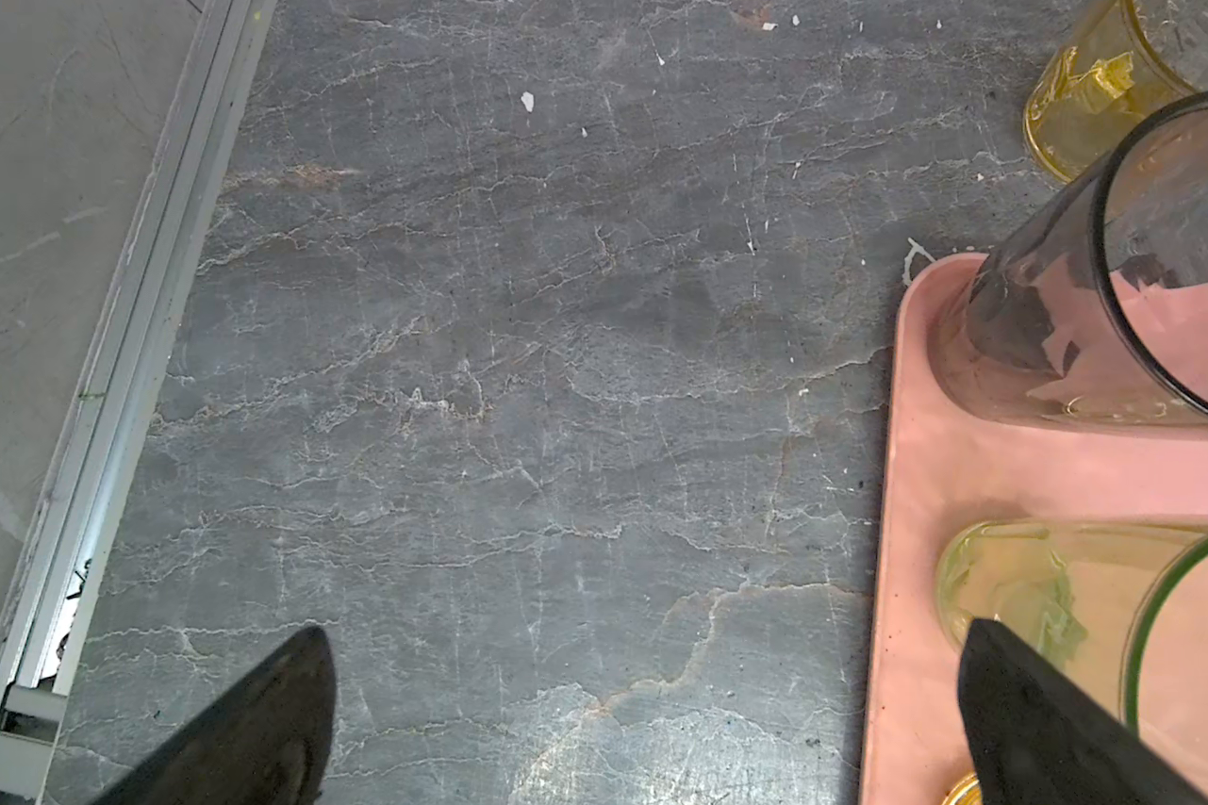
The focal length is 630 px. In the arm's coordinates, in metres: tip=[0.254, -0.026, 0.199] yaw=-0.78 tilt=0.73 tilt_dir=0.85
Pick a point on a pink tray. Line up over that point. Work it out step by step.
Pink tray: pixel (962, 460)
Spot straight below the gripper: (665, 553)
Gap right in the picture ≈ 0.131 m
Gap up in the picture ≈ 0.035 m
Picture right, in the arm's axes = (cos(yaw), sin(yaw)) = (cos(-0.78), sin(-0.78)) = (0.711, -0.703)
Picture up, in the arm's axes = (-sin(yaw), cos(yaw)) = (0.703, 0.711)
Move = gap right × picture right + gap up × picture up = 0.131 × (0.711, -0.703) + 0.035 × (0.703, 0.711) = (0.118, -0.067) m
Goal = tip + move = (0.254, -0.026) + (0.118, -0.067) = (0.372, -0.093) m
Distance to move = √(0.118² + (-0.067)²) = 0.136 m
Lined up already (within 0.02 m)? 0.136 ≥ 0.02, so no
